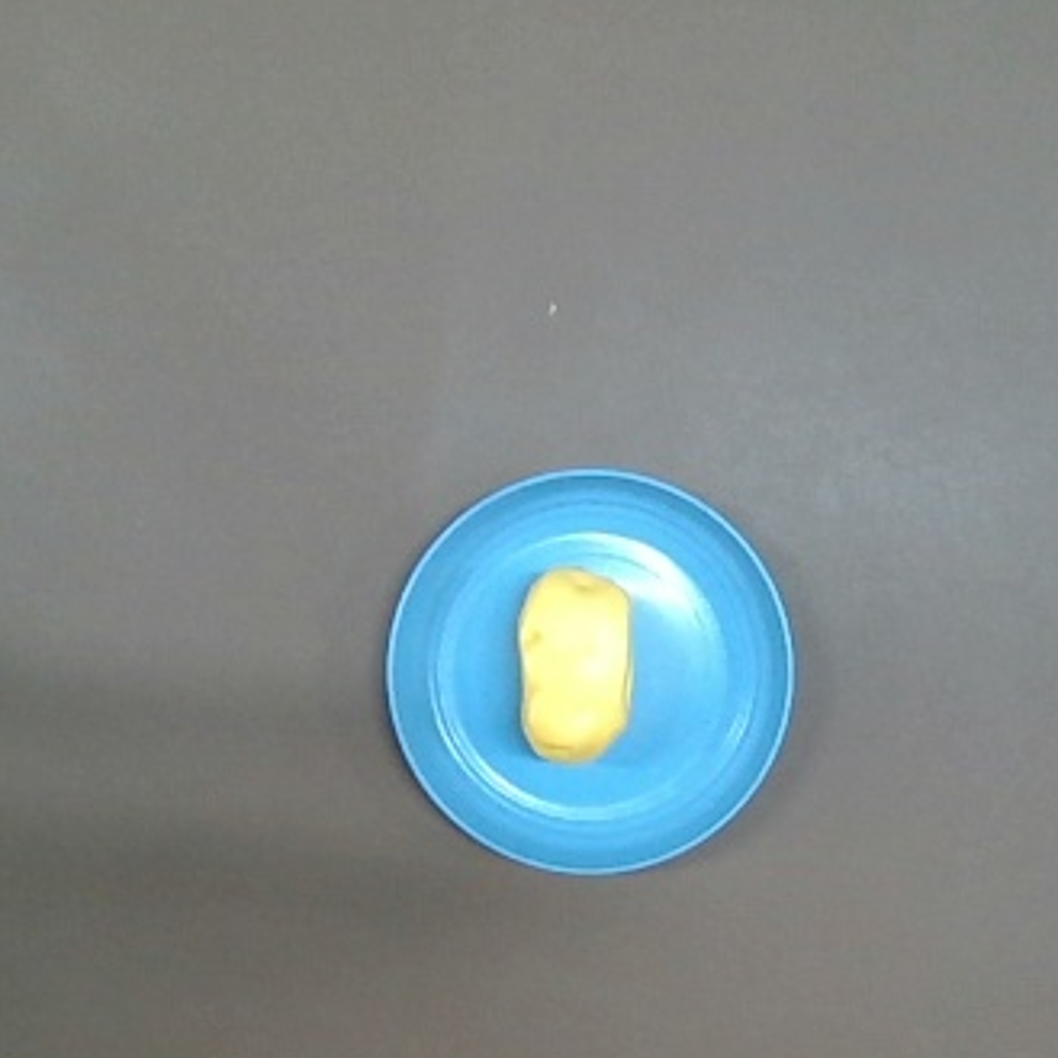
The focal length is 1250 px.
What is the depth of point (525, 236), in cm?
60.5
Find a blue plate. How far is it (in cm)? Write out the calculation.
Location: (721, 760)
Opposite edges: (387, 672), (795, 672)
Size in pixels = 795 - 387 = 408 px
Physical size ≈ 19.9 cm
Depth = focal length · physical size / size in pixels = 1250 · 19.9 / 408 = 61.0 cm
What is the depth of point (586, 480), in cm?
60.1
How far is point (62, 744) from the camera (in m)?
0.630
